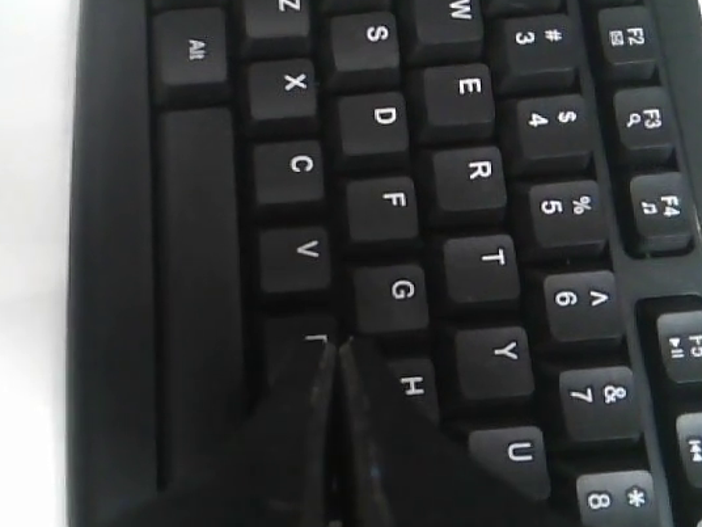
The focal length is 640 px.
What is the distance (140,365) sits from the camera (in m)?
0.133

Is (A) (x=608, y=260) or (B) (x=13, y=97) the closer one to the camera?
(A) (x=608, y=260)

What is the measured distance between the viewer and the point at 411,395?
13.0cm

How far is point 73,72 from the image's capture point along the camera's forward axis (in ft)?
0.523

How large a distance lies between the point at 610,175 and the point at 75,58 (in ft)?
0.429

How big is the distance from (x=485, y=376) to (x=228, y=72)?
0.085 meters

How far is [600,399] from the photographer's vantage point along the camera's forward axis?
5.11 inches

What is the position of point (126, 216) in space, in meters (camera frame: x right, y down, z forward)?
(-0.049, -0.010, 0.139)

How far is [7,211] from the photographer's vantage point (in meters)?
0.153

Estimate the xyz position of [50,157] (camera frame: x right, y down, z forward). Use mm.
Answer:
(-73, -26, 155)

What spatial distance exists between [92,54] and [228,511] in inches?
4.77

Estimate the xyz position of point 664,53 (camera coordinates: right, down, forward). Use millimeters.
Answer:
(70, -47, 146)

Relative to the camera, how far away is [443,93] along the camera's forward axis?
0.141 m

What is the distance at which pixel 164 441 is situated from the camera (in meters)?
0.130

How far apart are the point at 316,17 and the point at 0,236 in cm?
9.0

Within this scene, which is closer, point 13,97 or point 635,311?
point 635,311

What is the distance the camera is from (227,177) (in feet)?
0.451

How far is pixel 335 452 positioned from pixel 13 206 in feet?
0.337

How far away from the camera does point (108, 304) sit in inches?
5.35

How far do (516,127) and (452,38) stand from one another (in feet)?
0.081
